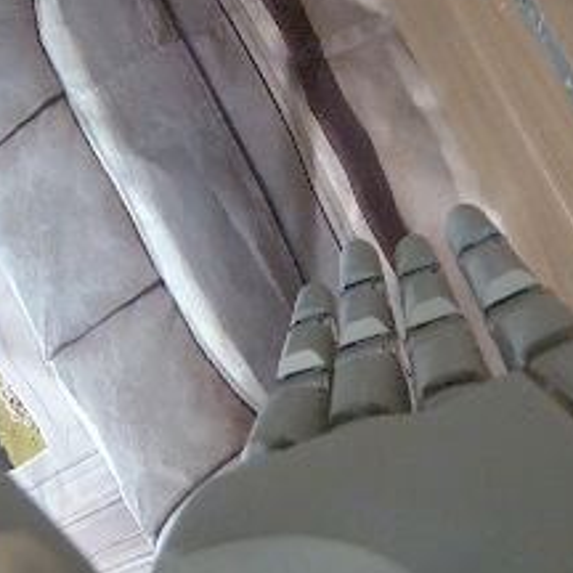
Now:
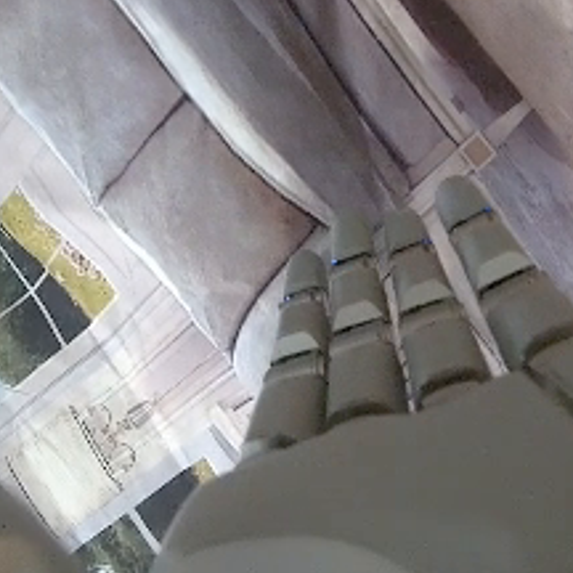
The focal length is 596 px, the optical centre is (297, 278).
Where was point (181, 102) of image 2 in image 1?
[155, 285]
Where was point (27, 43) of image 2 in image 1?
[16, 193]
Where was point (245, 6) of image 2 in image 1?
[233, 213]
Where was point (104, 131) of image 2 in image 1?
[73, 292]
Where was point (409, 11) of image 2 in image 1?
[382, 248]
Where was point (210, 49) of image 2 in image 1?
[193, 244]
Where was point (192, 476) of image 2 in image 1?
out of view
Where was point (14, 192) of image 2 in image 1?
out of view
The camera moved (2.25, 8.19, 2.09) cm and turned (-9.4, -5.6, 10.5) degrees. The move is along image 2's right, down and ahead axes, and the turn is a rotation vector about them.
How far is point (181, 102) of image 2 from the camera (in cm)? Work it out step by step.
Match in image 1: (155, 285)
Lens distortion: small, but non-square pixels can throw off triangulation
Depth by eye ≈ 54.2 cm
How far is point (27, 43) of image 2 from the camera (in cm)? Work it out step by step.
Match in image 1: (16, 193)
Lens distortion: small, but non-square pixels can throw off triangulation
Depth by eye ≈ 56.9 cm
